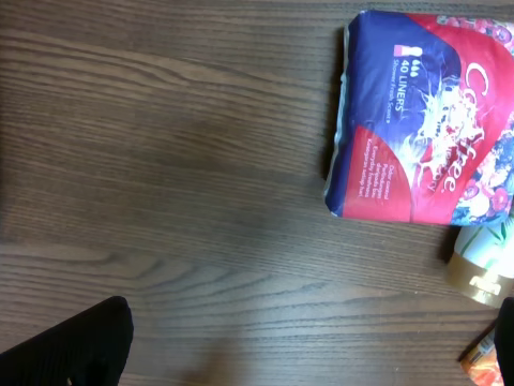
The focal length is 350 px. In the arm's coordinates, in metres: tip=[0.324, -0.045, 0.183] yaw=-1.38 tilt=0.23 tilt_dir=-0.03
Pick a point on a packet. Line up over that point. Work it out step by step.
Packet: pixel (442, 75)
Spot straight below the gripper: (294, 180)
Error right in the image: about 0.089 m
Error up in the image: about 0.076 m
Image right, in the arm's axes = (cos(yaw), sin(yaw)) = (cos(-1.38), sin(-1.38)) = (0.190, -0.982)
Image up, in the arm's axes = (-sin(yaw), cos(yaw)) = (0.982, 0.190)
Move = error right * image right + error up * image up = 0.089 * (0.190, -0.982) + 0.076 * (0.982, 0.190) = (0.092, -0.073) m
New position = tip + move = (0.324, -0.045) + (0.092, -0.073) = (0.416, -0.118) m
Distance to move = sqrt(0.092^2 + (-0.073)^2) = 0.117 m
Lined up already (within 0.02 m)? 0.117 >= 0.02, so no
